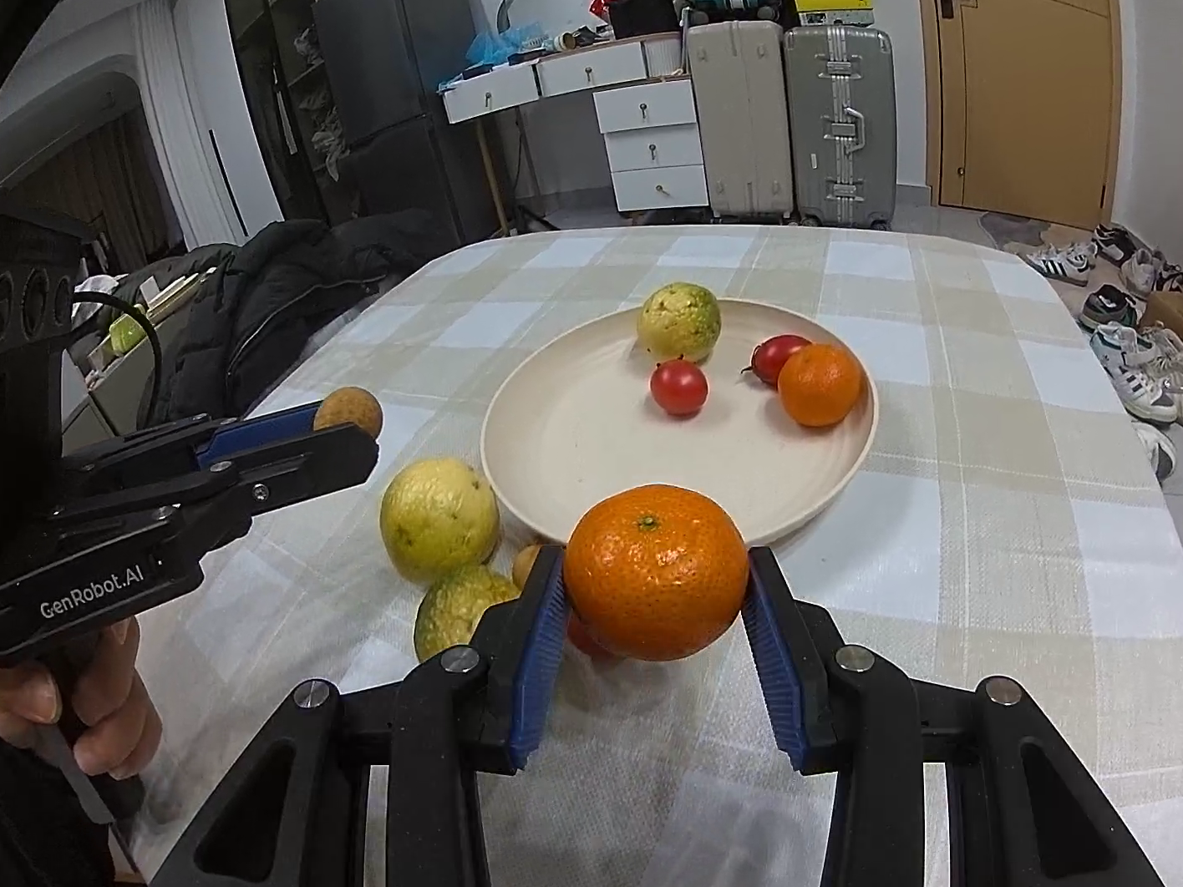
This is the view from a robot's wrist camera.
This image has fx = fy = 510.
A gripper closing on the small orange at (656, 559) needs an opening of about 4 centimeters.
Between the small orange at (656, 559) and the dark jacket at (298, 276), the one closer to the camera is the small orange.
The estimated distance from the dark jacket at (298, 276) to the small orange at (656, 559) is 87 centimeters.
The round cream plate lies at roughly 28 centimeters from the camera.
